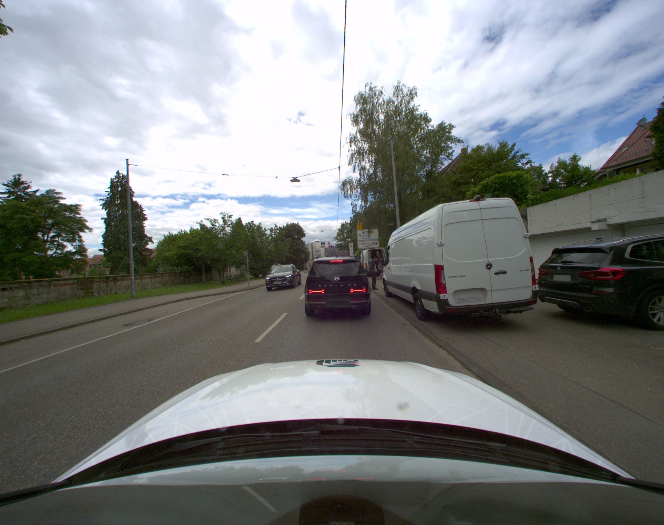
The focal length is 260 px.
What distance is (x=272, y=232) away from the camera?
36.9 metres

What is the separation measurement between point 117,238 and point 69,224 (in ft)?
21.4

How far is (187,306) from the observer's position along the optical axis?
1208cm

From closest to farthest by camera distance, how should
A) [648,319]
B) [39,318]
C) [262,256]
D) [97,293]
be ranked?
[648,319]
[39,318]
[97,293]
[262,256]

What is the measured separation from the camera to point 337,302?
684 centimetres

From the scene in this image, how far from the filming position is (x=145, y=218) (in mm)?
49300

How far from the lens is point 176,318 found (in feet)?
29.2

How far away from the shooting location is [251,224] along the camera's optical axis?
3262 cm

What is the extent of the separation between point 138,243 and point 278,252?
28953 mm

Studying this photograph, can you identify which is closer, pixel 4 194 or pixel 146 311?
pixel 146 311

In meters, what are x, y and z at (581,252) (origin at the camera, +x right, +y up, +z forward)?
(5.74, 0.24, 5.90)

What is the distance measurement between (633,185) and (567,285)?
6.19 metres

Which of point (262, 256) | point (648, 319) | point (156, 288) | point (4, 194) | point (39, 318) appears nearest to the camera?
point (648, 319)

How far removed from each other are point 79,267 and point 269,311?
2177 inches

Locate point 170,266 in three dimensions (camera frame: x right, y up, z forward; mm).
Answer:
(-17907, -453, 28807)

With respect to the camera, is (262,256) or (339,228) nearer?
(262,256)

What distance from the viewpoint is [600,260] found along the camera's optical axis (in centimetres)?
471

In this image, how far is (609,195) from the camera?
337 inches

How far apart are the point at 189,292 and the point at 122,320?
9.38 metres

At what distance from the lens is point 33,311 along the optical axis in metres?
11.3

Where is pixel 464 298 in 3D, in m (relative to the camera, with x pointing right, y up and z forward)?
(2.58, -0.69, 5.02)

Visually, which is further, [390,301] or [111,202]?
[111,202]

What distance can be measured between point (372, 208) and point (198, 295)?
1787 cm
